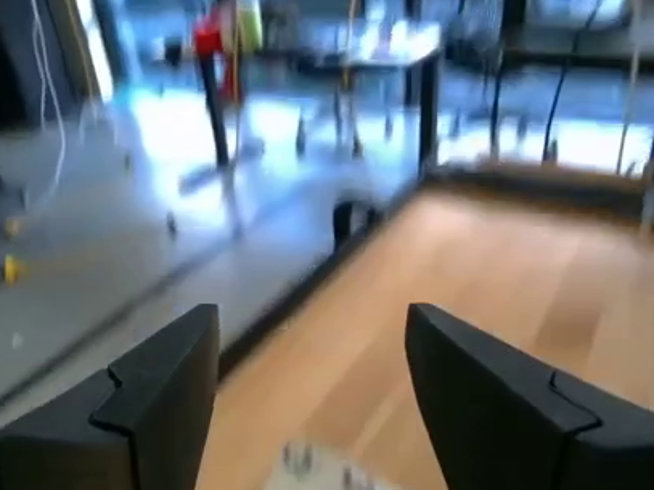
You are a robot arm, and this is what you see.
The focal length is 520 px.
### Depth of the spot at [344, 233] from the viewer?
about 0.801 m

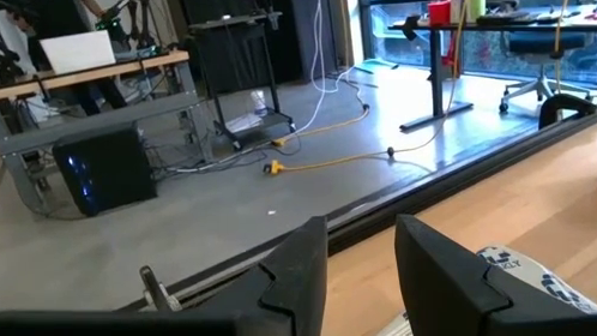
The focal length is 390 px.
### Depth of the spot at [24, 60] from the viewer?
about 2.620 m

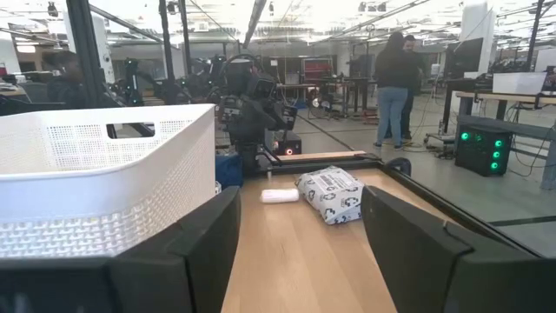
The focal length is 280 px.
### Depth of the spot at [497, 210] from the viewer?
about 2.255 m

